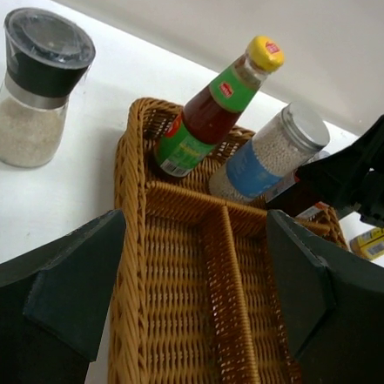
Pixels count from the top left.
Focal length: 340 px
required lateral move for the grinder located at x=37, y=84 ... left
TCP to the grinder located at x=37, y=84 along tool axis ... 13.0 cm
